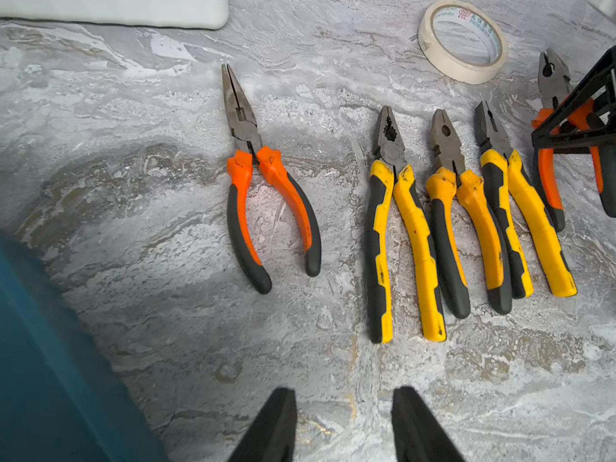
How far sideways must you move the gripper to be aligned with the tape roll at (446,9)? right: 11.0 centimetres
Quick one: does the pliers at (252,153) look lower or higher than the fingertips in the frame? higher
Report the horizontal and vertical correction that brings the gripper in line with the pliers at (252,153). left: 6.5 centimetres and up: 4.4 centimetres
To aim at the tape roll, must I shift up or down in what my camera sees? up
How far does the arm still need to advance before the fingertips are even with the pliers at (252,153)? about 14.9 centimetres
